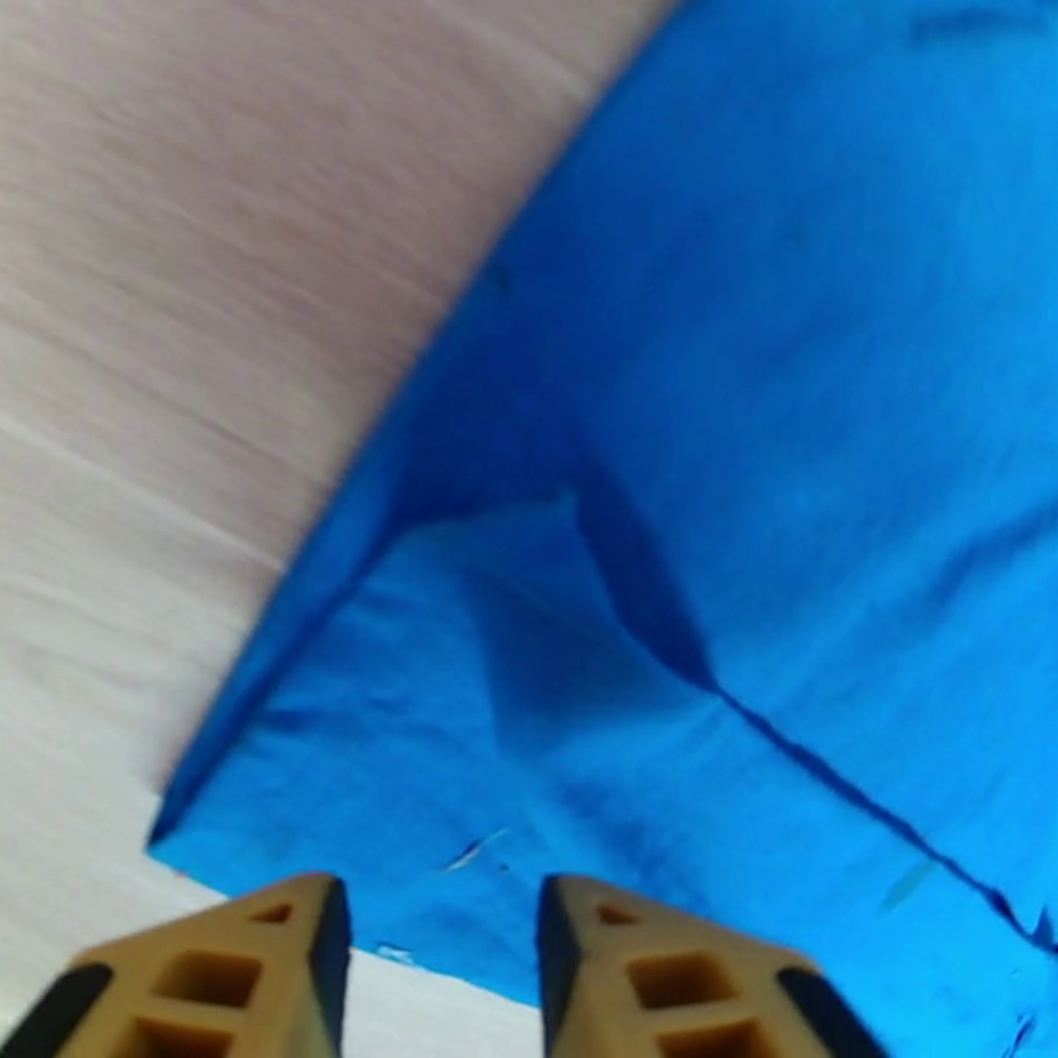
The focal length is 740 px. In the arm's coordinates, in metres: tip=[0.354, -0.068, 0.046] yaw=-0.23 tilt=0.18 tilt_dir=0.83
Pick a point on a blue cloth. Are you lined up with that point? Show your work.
Blue cloth: at (703, 592)
Going straight down, the gripper lands at: (426, 744)
Offset right in the picture ≈ 0.049 m
Offset up in the picture ≈ 0.028 m
Picture right, in the arm's axes = (cos(yaw), sin(yaw)) = (cos(-0.23), sin(-0.23)) = (0.974, -0.228)
Picture up, in the arm's axes = (-sin(yaw), cos(yaw)) = (0.228, 0.974)
Move = offset right × picture right + offset up × picture up = 0.049 × (0.974, -0.228) + 0.028 × (0.228, 0.974) = (0.054, 0.016) m
Goal = tip + move = (0.354, -0.068) + (0.054, 0.016) = (0.408, -0.052) m
Distance to move = √(0.054² + 0.016²) = 0.056 m
Lined up (within 0.02 m)? 0.056 ≥ 0.02, so no
